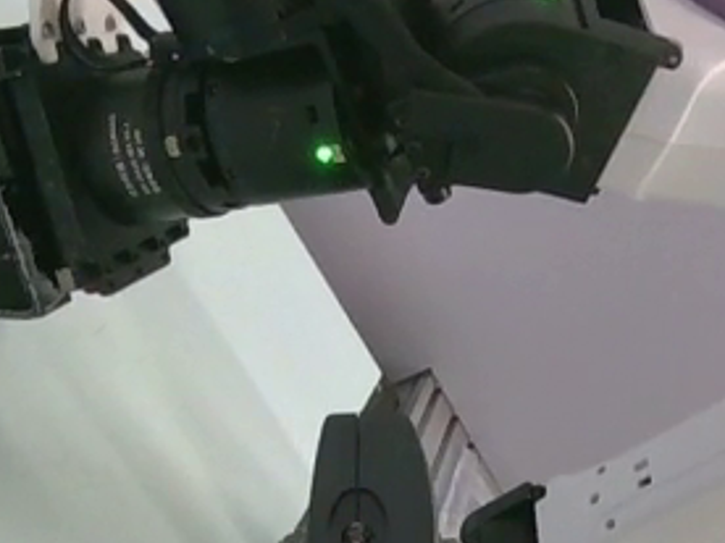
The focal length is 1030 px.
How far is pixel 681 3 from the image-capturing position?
36.0cm

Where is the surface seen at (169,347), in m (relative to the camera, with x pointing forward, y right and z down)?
(0.571, -0.107, 0.043)

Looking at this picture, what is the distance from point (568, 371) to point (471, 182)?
1.742 feet

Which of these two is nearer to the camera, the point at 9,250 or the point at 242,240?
the point at 9,250

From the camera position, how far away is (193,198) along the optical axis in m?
0.376

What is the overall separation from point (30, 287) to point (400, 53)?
16.9 cm

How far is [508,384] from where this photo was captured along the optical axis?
861mm

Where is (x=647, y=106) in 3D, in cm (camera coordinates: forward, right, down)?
(33.5, 9.1, -5.2)

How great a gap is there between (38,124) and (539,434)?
1.952 ft

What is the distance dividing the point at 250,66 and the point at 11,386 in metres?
0.199

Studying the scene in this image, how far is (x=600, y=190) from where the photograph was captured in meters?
0.351

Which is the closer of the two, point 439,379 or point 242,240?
point 242,240

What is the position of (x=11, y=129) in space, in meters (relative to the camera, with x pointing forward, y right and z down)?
(0.380, -0.126, -0.050)

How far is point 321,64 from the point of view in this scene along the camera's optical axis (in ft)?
1.105

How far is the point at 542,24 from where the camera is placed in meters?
0.317

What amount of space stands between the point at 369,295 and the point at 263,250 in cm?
16.3

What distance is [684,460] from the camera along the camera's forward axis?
484 mm

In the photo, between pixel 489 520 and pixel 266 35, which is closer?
pixel 266 35

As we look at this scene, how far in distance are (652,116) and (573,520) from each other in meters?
0.252

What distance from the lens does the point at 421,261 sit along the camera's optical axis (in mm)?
841

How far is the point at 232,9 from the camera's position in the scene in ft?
1.054

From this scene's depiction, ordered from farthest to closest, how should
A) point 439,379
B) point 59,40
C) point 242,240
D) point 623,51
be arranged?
point 439,379, point 242,240, point 59,40, point 623,51

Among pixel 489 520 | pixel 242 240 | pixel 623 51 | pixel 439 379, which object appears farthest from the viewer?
pixel 439 379
